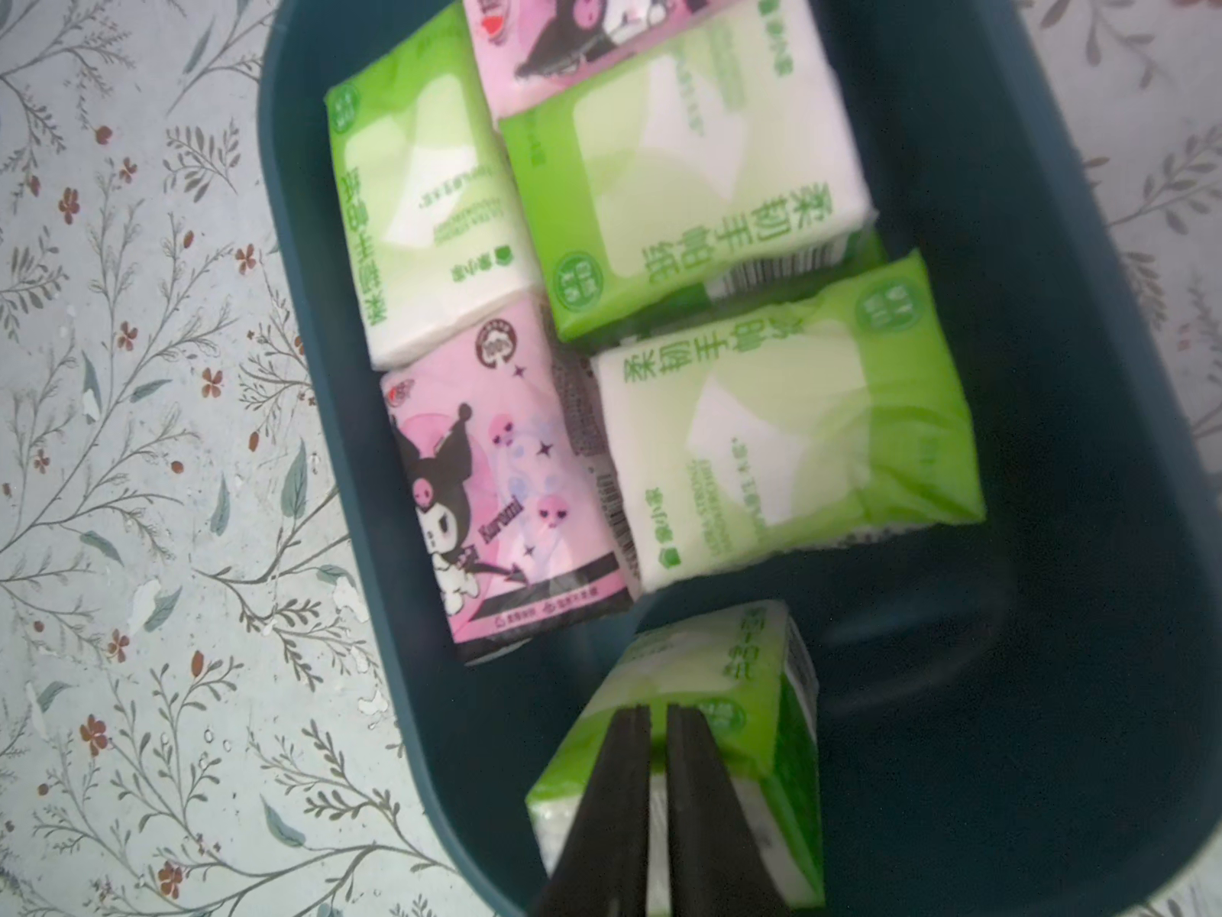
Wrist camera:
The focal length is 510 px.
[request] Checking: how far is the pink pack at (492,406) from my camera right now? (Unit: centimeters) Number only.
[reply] 11.8
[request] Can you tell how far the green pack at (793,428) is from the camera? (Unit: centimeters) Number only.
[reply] 9.9
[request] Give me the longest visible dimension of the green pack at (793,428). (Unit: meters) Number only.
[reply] 0.068
